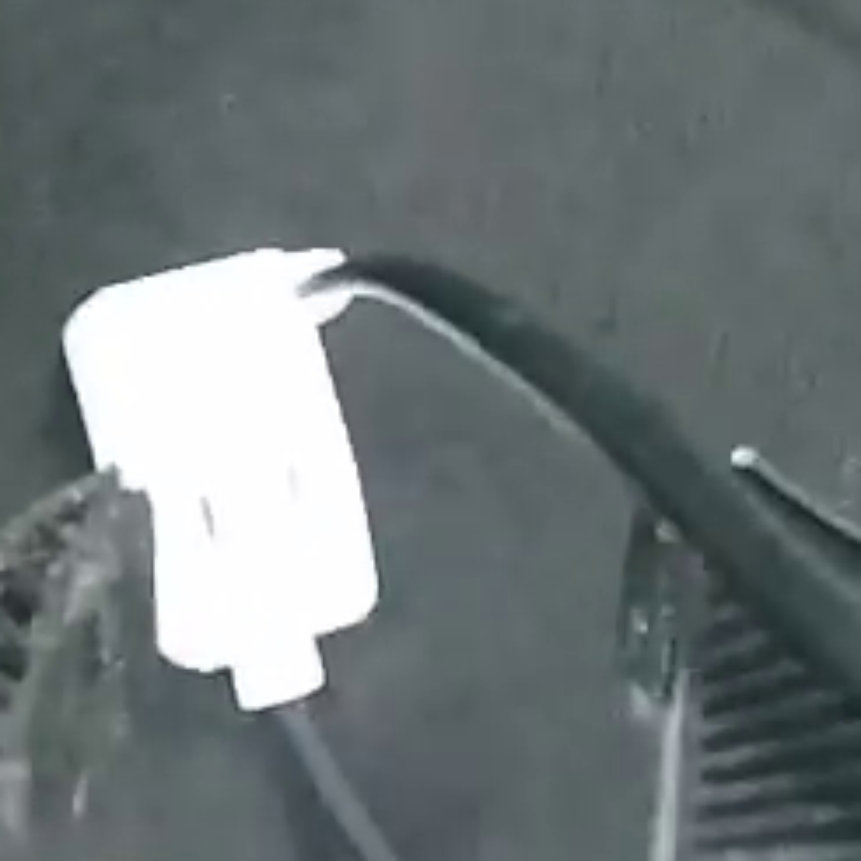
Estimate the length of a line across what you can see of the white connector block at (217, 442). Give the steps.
True size ≈ 5.9 cm
Edge pixels: (197, 268), (250, 710)
Size in pixels = sqrt((250 - 197)^2 + (710 - 268)^2) = 445 px
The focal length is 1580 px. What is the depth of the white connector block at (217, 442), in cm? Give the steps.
Distance from the camera = focal length * true size / size in pixels = 1580 * 5.9 / 445 = 20.9 cm
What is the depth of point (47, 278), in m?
0.219
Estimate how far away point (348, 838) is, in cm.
21.6
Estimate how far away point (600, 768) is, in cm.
22.7
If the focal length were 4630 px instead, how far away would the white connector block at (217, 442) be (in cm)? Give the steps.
Distance from the camera = focal length * true size / size in pixels = 4630 * 5.9 / 445 = 61.4 cm
